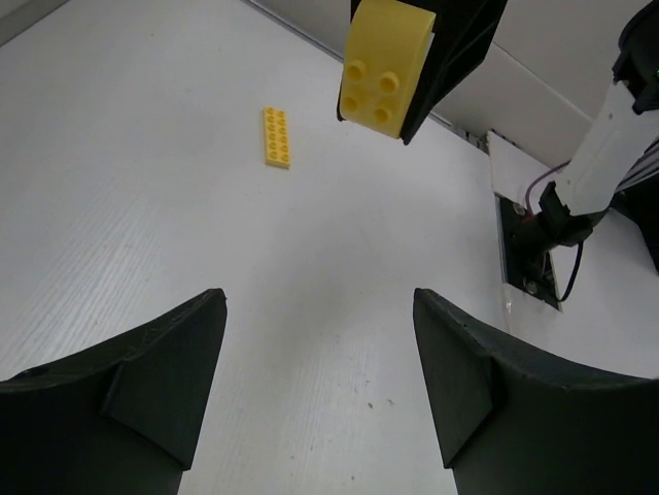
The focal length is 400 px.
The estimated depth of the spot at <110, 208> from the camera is 39.0 centimetres.
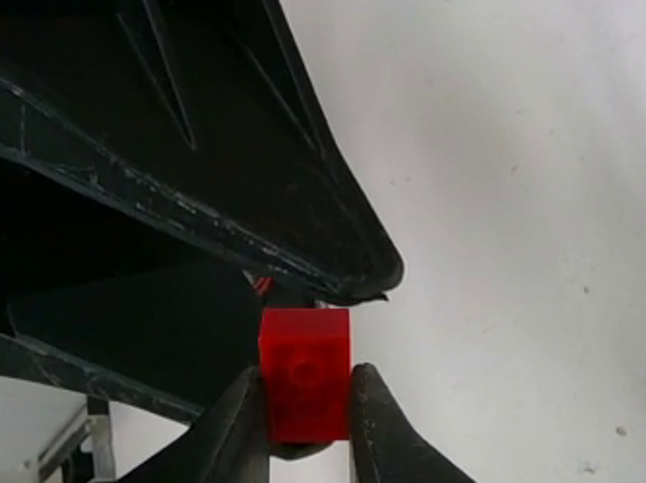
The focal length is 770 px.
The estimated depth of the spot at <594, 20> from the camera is 38.8 centimetres.
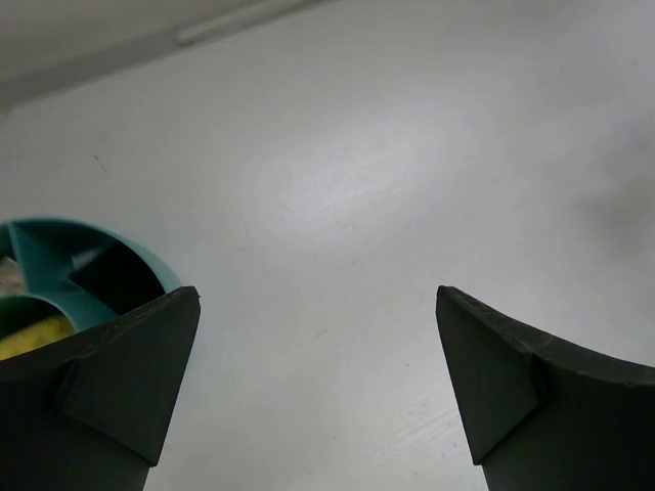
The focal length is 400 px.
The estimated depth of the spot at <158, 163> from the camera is 33.3 centimetres.
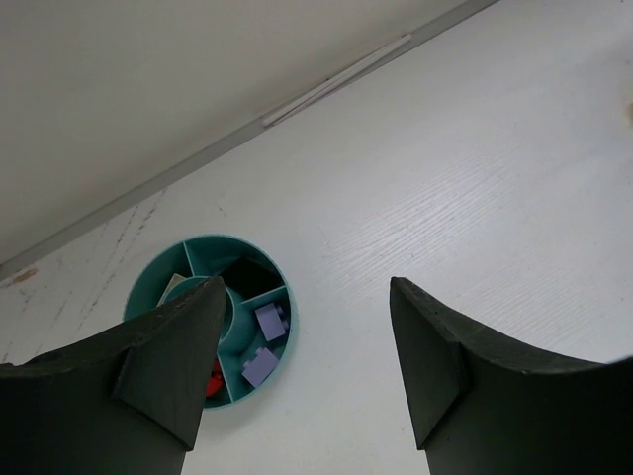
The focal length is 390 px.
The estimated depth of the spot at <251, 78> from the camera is 46.0 centimetres.
